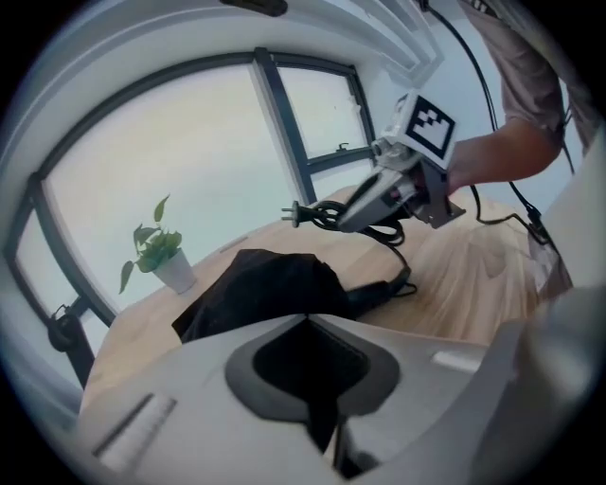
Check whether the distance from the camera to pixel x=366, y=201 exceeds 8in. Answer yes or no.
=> No
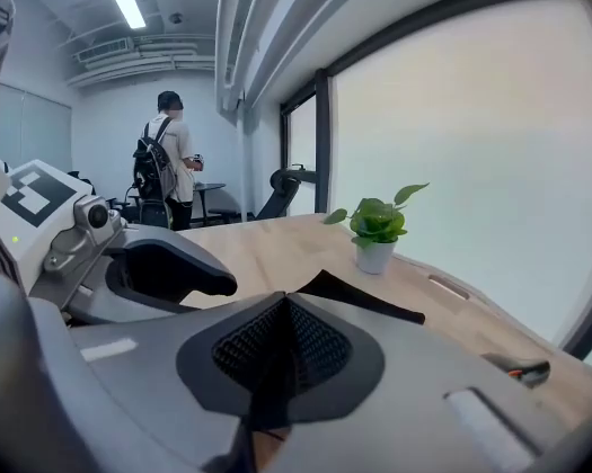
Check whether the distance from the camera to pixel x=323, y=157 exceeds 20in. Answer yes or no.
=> Yes
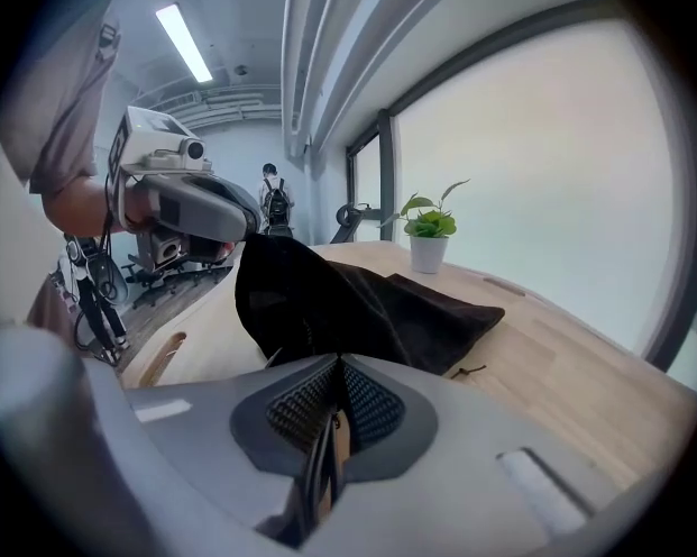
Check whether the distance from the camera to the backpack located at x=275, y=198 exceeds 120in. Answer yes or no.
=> No
